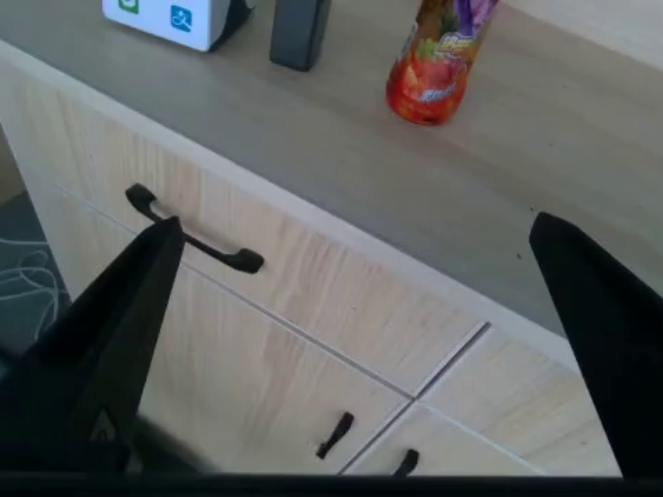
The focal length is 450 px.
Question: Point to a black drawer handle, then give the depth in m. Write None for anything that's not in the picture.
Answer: (246, 260), 0.368 meters

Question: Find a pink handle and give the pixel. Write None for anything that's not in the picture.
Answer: None

